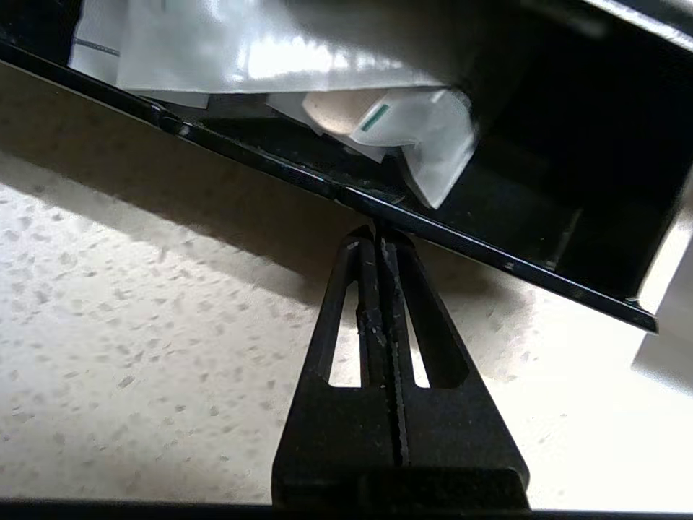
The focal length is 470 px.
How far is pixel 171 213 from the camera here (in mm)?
162

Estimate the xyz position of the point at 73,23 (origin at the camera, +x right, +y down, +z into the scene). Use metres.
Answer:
(-0.083, -0.072, 0.141)

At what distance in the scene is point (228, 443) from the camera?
171mm

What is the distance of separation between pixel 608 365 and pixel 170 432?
16.9 cm

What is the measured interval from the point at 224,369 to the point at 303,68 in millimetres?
106

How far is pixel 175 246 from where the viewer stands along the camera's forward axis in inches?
6.44

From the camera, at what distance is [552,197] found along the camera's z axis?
0.158 meters

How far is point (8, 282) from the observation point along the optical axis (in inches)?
6.28

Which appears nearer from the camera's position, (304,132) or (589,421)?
(304,132)

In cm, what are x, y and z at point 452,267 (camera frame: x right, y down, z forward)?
(3.8, 0.3, 17.2)

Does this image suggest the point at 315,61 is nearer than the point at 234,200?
Yes

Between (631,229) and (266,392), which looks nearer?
(631,229)

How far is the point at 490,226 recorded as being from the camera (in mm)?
158

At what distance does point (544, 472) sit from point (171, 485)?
0.144 m

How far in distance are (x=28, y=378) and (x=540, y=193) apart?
7.43 inches

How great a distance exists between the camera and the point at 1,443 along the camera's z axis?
0.163m

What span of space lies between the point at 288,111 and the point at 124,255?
0.076 metres

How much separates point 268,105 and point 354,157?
32 millimetres

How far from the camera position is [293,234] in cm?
16.5

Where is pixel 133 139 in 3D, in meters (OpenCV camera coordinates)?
(-0.072, -0.041, 0.158)

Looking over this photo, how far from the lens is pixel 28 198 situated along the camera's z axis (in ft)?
0.518
